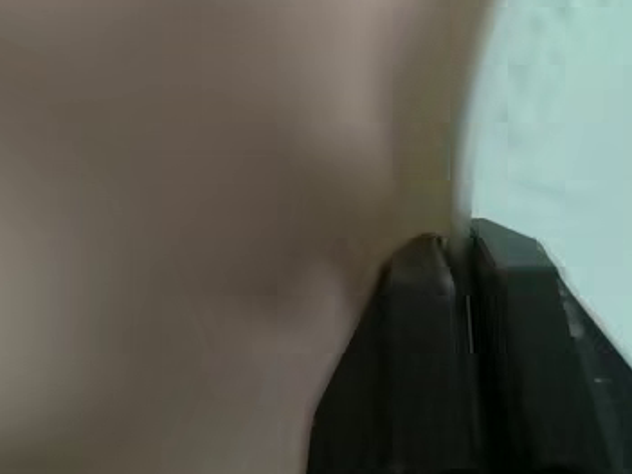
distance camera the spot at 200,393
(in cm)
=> Roughly 9.3 cm
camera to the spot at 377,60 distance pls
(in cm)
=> Roughly 11.7 cm
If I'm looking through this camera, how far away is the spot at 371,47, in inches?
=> Roughly 4.6 in
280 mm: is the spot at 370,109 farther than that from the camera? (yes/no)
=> No
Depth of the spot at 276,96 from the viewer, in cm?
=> Roughly 10.8 cm
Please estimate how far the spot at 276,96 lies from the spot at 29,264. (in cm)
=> Roughly 4.2 cm
